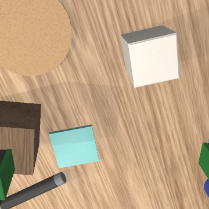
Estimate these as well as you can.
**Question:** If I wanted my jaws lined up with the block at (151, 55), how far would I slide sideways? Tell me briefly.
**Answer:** 2 inches right, more or less.

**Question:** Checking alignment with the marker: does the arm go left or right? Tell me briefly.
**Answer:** Confirmed: left.

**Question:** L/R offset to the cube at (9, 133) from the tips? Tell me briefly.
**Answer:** 3 inches left, more or less.

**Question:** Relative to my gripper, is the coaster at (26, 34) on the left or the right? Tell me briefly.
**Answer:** Left, judging by the image.

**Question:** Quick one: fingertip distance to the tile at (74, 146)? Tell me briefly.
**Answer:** Estimated at 8 inches.

